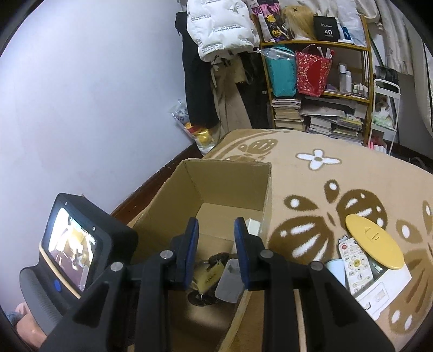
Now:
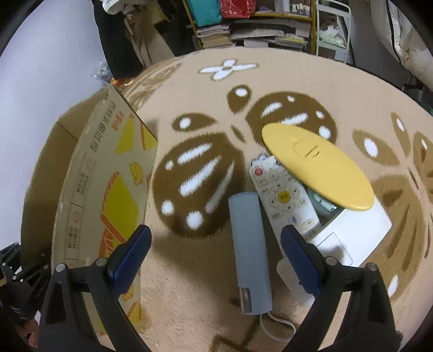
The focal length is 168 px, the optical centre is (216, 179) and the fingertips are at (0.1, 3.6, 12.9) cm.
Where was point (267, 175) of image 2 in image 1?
[348, 249]
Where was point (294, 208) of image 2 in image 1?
[361, 270]
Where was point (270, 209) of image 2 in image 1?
[349, 269]
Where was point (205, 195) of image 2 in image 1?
[308, 258]
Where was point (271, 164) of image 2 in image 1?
[351, 242]
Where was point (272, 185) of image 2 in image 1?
[351, 255]
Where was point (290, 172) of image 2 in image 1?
[362, 248]
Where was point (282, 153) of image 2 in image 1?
[358, 236]
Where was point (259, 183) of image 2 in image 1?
[344, 254]
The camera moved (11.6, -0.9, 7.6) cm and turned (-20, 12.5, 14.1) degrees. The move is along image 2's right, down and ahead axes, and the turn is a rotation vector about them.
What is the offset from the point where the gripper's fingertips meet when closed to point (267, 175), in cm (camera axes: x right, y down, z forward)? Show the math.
In image 1: (348, 249)
Lens distortion: too large to triangulate
Estimated depth ≈ 15.6 cm
Right of the camera ≈ 4.9 cm
Down from the camera ≈ -0.4 cm
Offset = (right, down, depth) - fingertips = (4.9, -0.4, 15.6) - (0.1, 3.6, 12.9) = (4.8, -4.0, 2.7) cm
Would the fingertips close on that exact spot? no
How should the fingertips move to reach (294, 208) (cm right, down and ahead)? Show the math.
In image 1: (361, 270)
Lens distortion: too large to triangulate
Estimated depth ≈ 13.5 cm
Right of the camera ≈ 6.9 cm
Down from the camera ≈ 2.6 cm
Offset = (right, down, depth) - fingertips = (6.9, 2.6, 13.5) - (0.1, 3.6, 12.9) = (6.8, -1.0, 0.6) cm
Would the fingertips close on that exact spot? no
